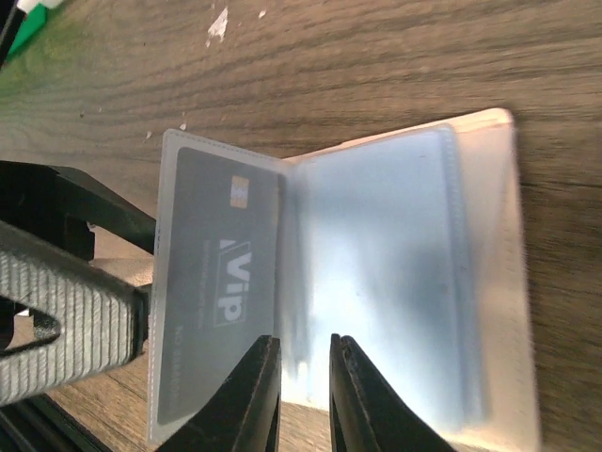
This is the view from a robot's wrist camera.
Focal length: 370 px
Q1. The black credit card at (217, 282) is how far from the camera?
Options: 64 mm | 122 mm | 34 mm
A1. 122 mm

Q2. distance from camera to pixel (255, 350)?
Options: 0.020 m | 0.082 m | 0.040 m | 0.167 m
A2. 0.082 m

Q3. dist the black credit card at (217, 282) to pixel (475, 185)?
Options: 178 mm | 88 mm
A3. 88 mm

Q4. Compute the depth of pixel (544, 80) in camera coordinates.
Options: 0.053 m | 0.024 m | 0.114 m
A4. 0.114 m

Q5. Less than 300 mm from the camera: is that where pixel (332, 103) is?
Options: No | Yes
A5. Yes

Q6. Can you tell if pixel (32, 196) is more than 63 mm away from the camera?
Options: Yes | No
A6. Yes

